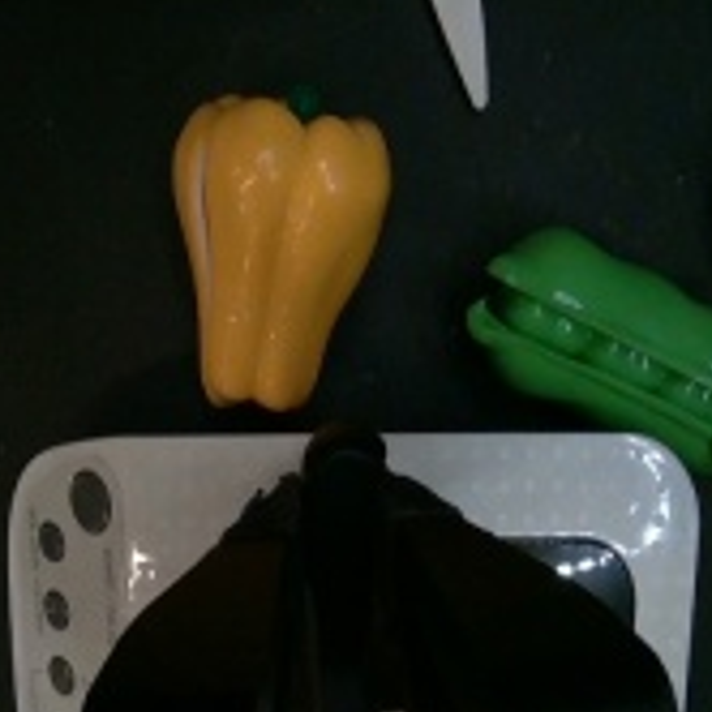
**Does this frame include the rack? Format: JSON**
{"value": false}

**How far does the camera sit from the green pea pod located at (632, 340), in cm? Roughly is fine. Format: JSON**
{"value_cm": 16}

